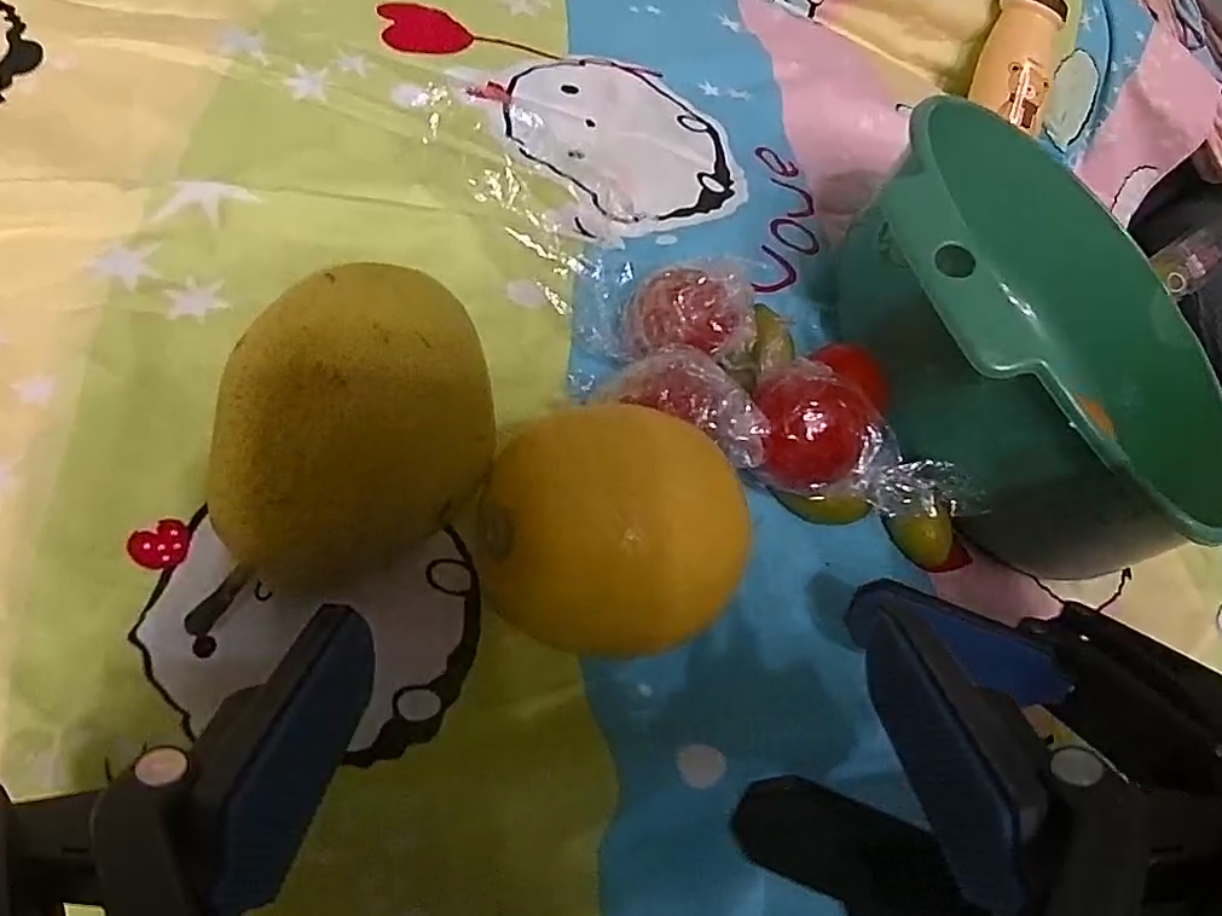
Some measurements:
After swapping the positions of the small yellow bottle at (1023, 47) and the round yellow citrus at (618, 531) in an editor, which side of the small yellow bottle at (1023, 47) is the round yellow citrus at (618, 531) on, right or left?
right
Which side of the round yellow citrus at (618, 531), left or right from the camera's view, is nearer to the yellow-green pear-shaped fruit at (352, 422) for a hand to reach in?
left
Reading the image line by line, starting at the top like a page of text, which of the round yellow citrus at (618, 531) or the small yellow bottle at (1023, 47) comes earlier?
the small yellow bottle
With a dark bar growing down from the image's top, would the small yellow bottle at (1023, 47) stay uncovered longer than the round yellow citrus at (618, 531)?
no
If paper is unrolled rightward across the image from beyond both, which of the yellow-green pear-shaped fruit at (352, 422) or the small yellow bottle at (1023, 47) vanishes under it first?
the yellow-green pear-shaped fruit
Would the small yellow bottle at (1023, 47) need a longer hook than the round yellow citrus at (618, 531) to pull it in to the camera?
yes
